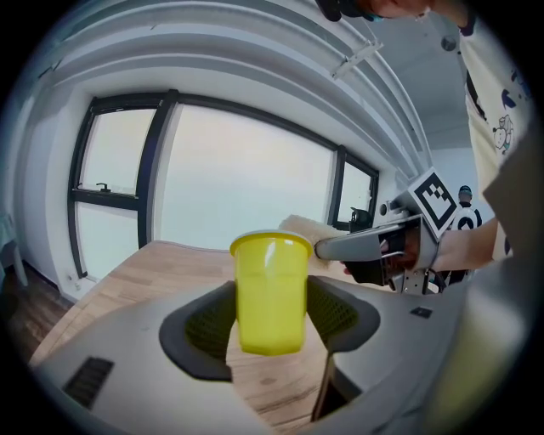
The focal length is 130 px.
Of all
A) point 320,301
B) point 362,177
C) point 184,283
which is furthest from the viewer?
point 362,177

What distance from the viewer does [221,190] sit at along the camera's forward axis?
2.950 feet

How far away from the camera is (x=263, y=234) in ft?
0.331

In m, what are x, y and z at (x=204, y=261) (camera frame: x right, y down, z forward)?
(-0.266, 0.194, 0.471)

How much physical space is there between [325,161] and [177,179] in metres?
1.326

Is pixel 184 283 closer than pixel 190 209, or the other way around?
pixel 184 283

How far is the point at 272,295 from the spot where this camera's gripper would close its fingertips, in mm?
25

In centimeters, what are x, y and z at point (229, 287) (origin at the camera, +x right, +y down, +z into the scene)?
(-3.3, 6.1, 9.5)

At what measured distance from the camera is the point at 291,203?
43.95 inches

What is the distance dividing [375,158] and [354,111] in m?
0.638

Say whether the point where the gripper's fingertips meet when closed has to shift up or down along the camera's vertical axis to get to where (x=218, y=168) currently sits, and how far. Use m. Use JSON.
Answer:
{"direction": "up", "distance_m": 0.384}

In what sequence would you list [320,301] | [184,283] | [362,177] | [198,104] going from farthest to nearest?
1. [362,177]
2. [198,104]
3. [184,283]
4. [320,301]

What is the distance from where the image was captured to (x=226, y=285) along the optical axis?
95 mm

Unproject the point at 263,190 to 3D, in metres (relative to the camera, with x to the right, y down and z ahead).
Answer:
(-0.047, -0.185, 1.013)

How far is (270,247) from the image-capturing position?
0.098m

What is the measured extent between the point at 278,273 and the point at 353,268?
12.1cm

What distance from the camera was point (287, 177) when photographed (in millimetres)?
1072

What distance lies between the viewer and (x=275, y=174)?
1.032 m

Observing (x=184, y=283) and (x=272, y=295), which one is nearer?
(x=272, y=295)

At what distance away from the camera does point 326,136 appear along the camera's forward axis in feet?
3.479

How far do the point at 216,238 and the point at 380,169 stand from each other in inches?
84.89

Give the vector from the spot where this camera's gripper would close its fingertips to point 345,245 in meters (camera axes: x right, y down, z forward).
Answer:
(0.076, -0.017, 0.019)

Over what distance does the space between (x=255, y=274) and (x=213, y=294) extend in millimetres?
34

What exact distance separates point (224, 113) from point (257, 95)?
0.970 feet

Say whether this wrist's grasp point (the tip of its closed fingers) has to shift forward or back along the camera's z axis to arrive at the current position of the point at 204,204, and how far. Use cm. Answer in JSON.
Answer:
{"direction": "forward", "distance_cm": 75.9}

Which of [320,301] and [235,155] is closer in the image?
[320,301]

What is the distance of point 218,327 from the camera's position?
73 mm
